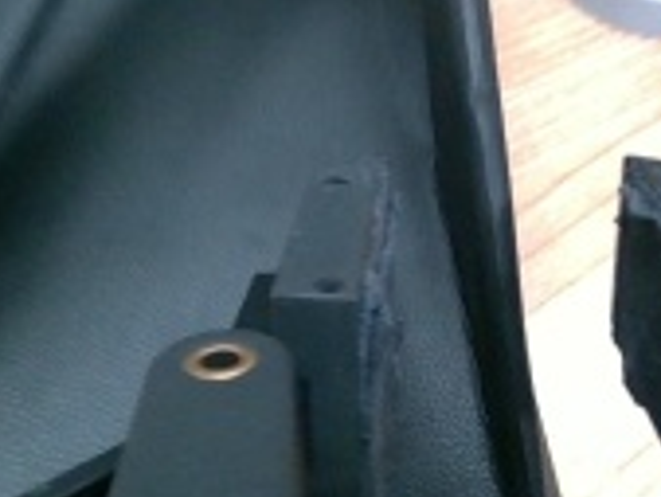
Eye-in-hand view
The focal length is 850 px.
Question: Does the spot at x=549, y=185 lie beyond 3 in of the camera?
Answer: yes

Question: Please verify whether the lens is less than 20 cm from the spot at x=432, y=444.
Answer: yes

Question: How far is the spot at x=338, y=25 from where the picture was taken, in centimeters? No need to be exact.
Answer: 17 cm

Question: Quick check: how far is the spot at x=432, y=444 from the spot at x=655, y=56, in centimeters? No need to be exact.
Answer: 11 cm

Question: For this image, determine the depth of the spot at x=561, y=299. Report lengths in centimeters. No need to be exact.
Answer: 15 cm

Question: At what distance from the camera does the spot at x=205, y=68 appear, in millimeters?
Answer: 162 mm

